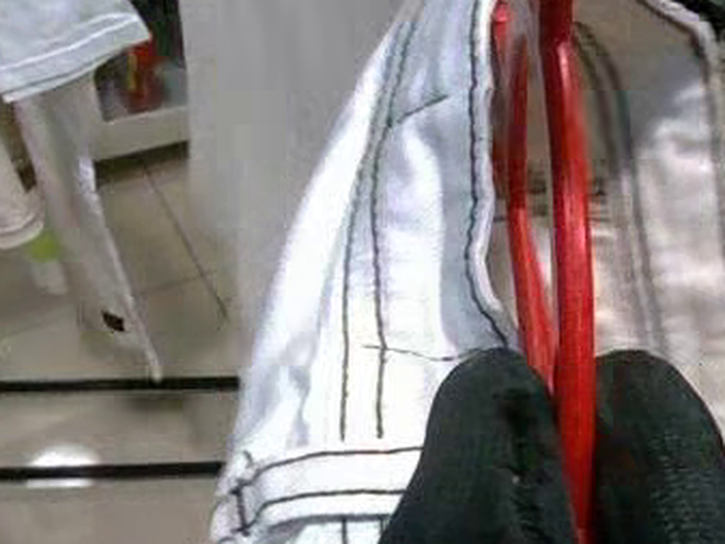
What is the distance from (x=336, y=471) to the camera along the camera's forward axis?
0.114 meters

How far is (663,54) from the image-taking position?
0.132 m

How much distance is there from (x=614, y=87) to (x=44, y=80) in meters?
0.594

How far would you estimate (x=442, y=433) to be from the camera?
7.4cm

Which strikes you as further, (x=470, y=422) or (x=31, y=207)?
(x=31, y=207)

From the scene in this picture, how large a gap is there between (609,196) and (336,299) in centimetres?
4.7

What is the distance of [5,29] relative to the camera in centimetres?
64.1

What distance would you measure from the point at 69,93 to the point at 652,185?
2.105ft

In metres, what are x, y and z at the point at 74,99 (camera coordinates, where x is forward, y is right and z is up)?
(0.712, -0.217, 0.131)

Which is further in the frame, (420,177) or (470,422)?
(420,177)

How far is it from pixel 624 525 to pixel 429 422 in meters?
0.021

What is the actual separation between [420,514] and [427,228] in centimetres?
7.0

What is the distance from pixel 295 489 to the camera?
11.5cm

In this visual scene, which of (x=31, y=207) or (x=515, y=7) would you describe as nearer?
(x=515, y=7)

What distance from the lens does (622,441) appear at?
0.072 meters

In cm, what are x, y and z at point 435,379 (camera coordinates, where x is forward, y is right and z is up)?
(12.0, 1.0, -1.5)

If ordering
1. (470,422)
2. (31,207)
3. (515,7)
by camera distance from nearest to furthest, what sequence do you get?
1. (470,422)
2. (515,7)
3. (31,207)

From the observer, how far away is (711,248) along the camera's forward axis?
13.3 centimetres

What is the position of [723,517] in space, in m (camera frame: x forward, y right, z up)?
(0.061, 0.027, -0.018)

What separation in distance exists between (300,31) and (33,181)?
0.842 feet

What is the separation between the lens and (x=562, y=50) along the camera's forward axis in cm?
9.9

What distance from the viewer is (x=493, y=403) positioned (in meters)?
0.074

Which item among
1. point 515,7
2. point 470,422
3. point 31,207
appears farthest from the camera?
point 31,207
